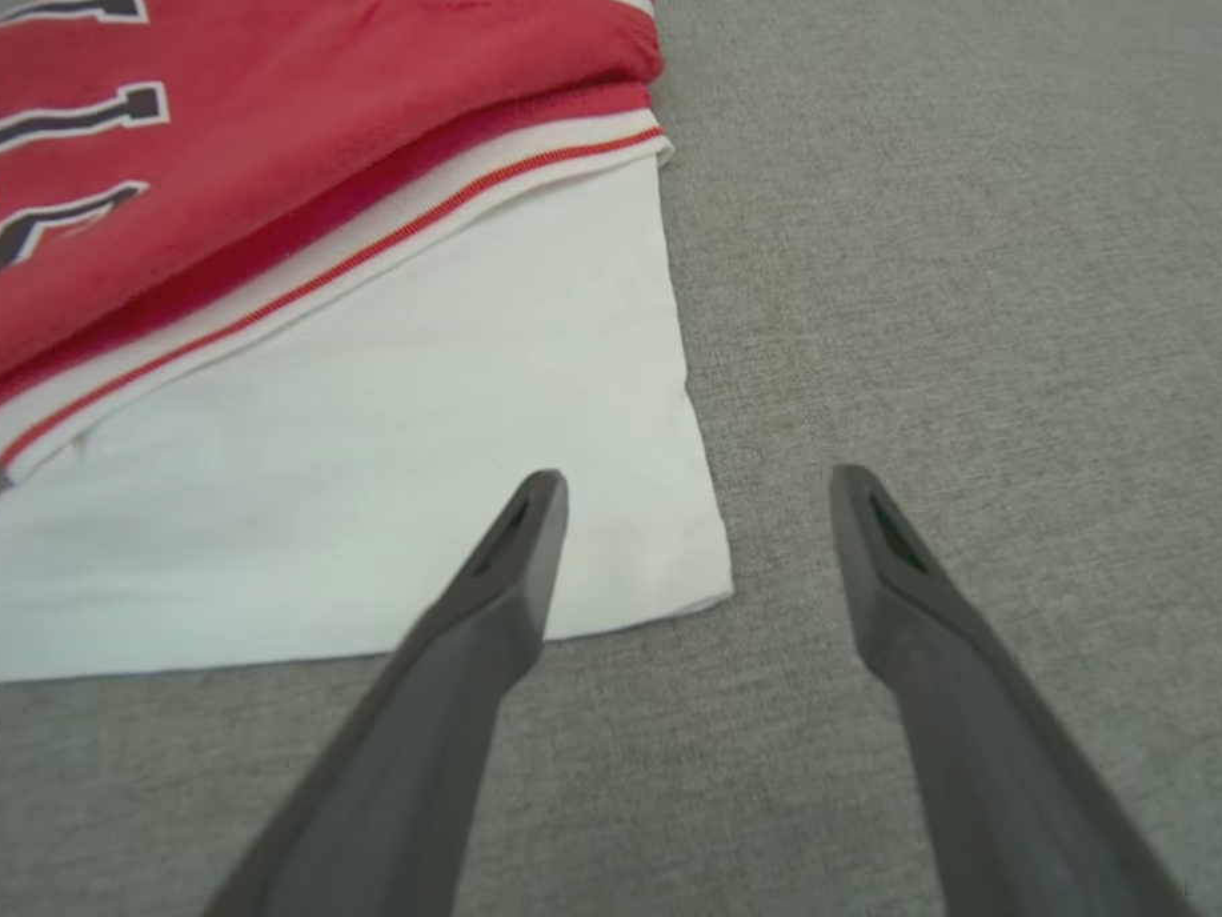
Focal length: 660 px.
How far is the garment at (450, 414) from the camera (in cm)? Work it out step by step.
Actual size ≈ 12.7 cm
Edge pixels: (23, 482), (684, 378)
Size in the image = √((684 - 23)² + (482 - 378)²) = 669 px
Depth = focal length × actual size / size in the image = 660 × 12.7 / 669 = 12.5 cm
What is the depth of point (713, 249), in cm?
16.2
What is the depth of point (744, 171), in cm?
17.7
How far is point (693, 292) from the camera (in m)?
0.15
